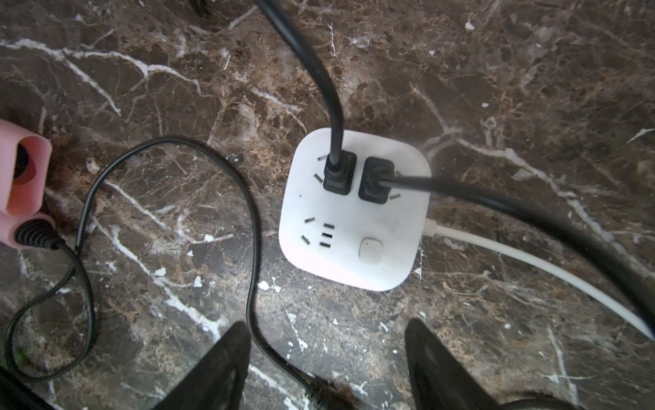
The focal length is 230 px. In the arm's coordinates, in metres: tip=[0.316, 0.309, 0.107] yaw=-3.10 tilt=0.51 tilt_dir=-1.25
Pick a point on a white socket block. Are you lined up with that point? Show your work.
White socket block: at (349, 240)
Where the gripper would land: (341, 284)
Offset right in the image ≈ 0.005 m
Offset up in the image ≈ 0.029 m
Image right, in the arm's axes = (cos(yaw), sin(yaw)) = (cos(-3.10), sin(-3.10)) = (-0.999, -0.042)
Image up, in the arm's axes = (-sin(yaw), cos(yaw)) = (0.042, -0.999)
Move = offset right * image right + offset up * image up = 0.005 * (-0.999, -0.042) + 0.029 * (0.042, -0.999) = (-0.004, -0.029) m
New position = tip + move = (0.316, 0.309) + (-0.004, -0.029) = (0.312, 0.280) m
Distance to move = sqrt((-0.004)^2 + (-0.029)^2) = 0.029 m
Lined up (within 0.02 m)? 0.029 >= 0.02, so no
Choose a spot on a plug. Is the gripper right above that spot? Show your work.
Plug: at (378, 168)
Where the gripper would land: (341, 284)
Offset right in the image ≈ 0.024 m
Offset up in the image ≈ 0.073 m
Image right, in the arm's axes = (cos(yaw), sin(yaw)) = (cos(-3.10), sin(-3.10)) = (-0.999, -0.042)
Image up, in the arm's axes = (-sin(yaw), cos(yaw)) = (0.042, -0.999)
Move = offset right * image right + offset up * image up = 0.024 * (-0.999, -0.042) + 0.073 * (0.042, -0.999) = (-0.021, -0.074) m
New position = tip + move = (0.316, 0.309) + (-0.021, -0.074) = (0.295, 0.235) m
Distance to move = sqrt((-0.021)^2 + (-0.074)^2) = 0.077 m
Lined up (within 0.02 m)? 0.077 >= 0.02, so no
